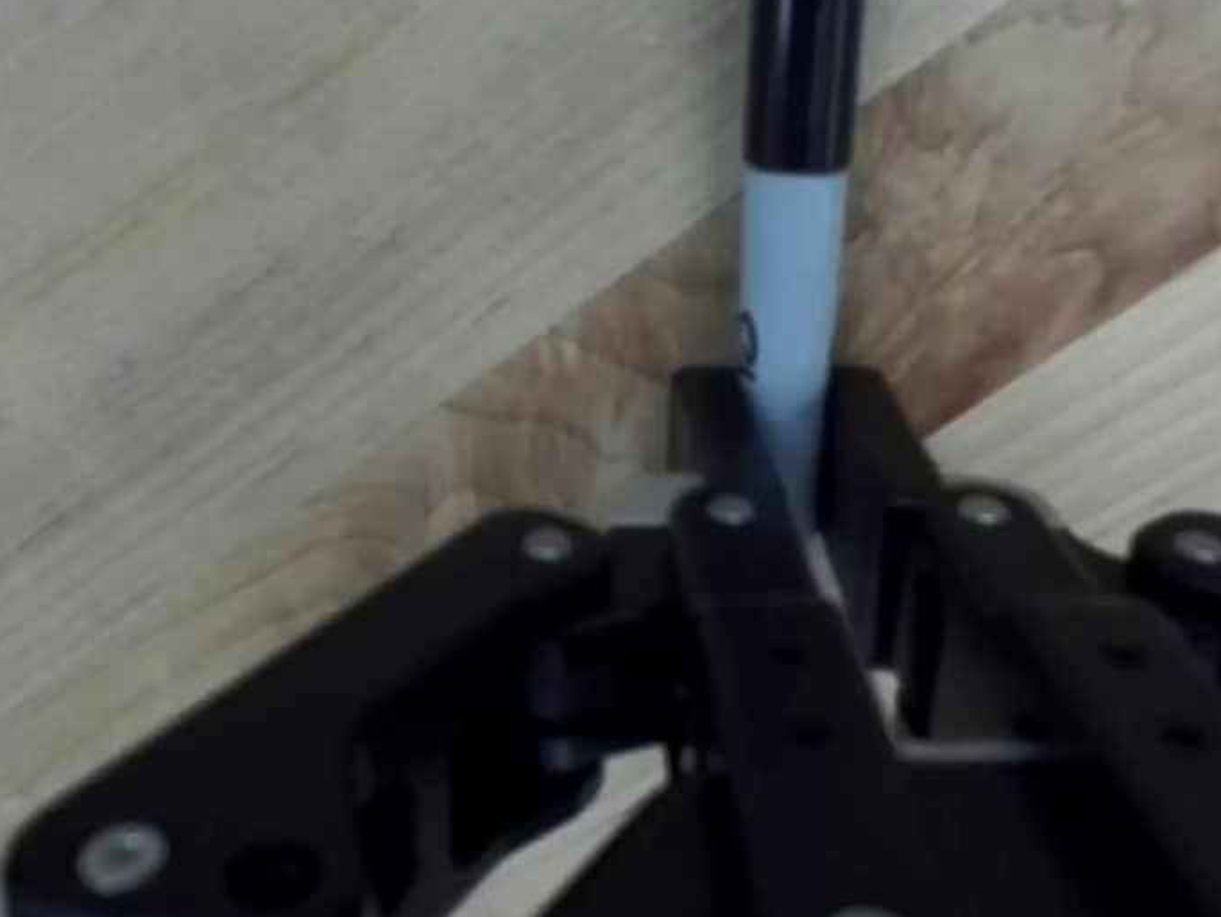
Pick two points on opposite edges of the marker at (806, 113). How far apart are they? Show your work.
Actual span: about 1.2 cm
Edges: (746, 108), (853, 117)
Span in pixels = sqrt((853 - 746)^2 + (117 - 108)^2) = 107 px
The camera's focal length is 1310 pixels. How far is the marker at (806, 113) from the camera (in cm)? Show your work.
Distance = focal length * actual span / span in pixels = 1310 * 1.2 / 107 = 14.7 cm
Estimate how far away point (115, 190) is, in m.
0.168
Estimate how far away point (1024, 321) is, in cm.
17.2
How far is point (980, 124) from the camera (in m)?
0.165
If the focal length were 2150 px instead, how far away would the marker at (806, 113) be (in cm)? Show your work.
Distance = focal length * actual span / span in pixels = 2150 * 1.2 / 107 = 24.1 cm
